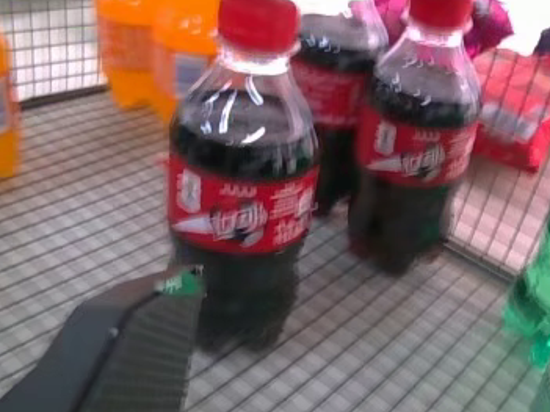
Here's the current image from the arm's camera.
Seen from the camera, the point at (152,72) lies at a depth of 45.0 centimetres.
Between the point at (104,379) and the point at (231,242), the one closer to the camera is the point at (104,379).
The camera sees the point at (38,257) at a depth of 34.7 centimetres.
